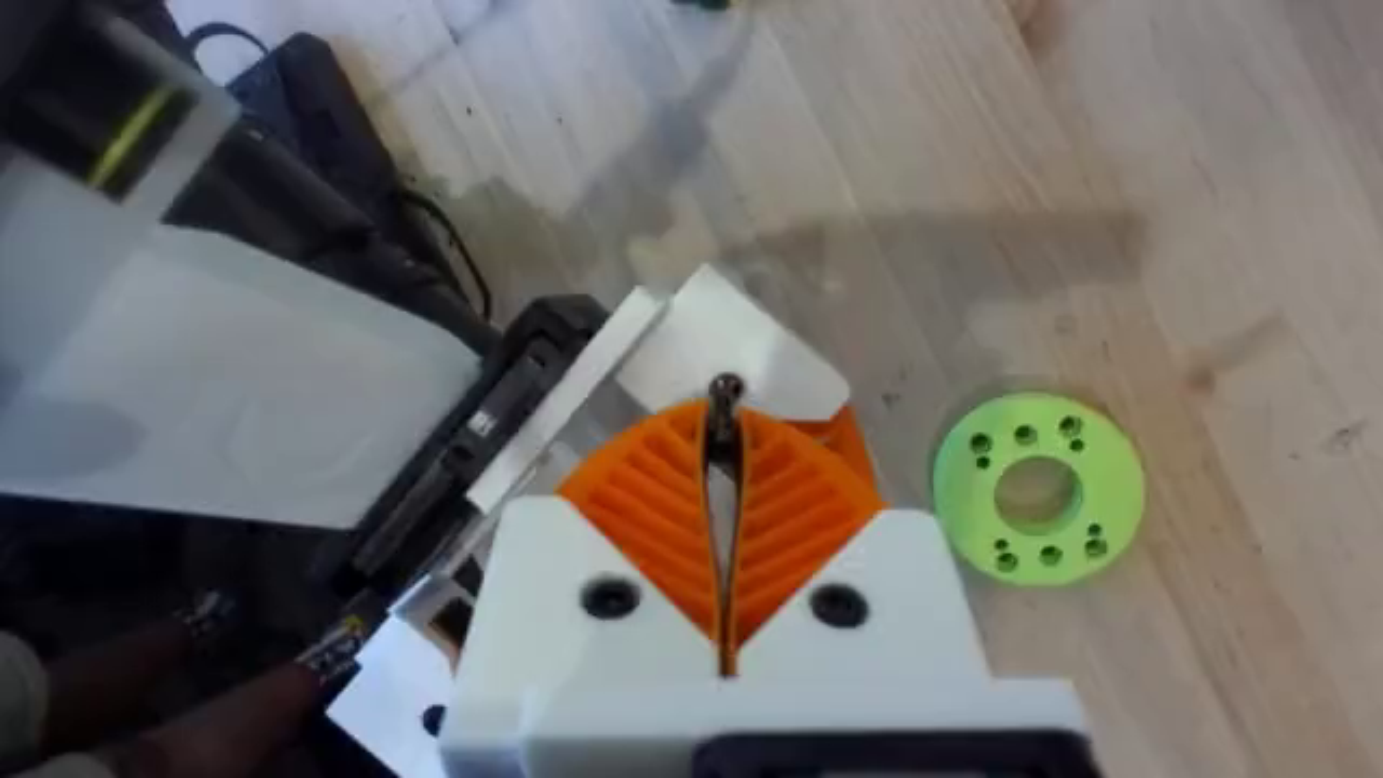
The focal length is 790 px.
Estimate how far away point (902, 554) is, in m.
0.132
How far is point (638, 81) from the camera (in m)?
0.375
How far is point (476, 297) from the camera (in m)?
0.409
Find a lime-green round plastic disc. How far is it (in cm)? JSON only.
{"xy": [1025, 424], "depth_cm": 35.5}
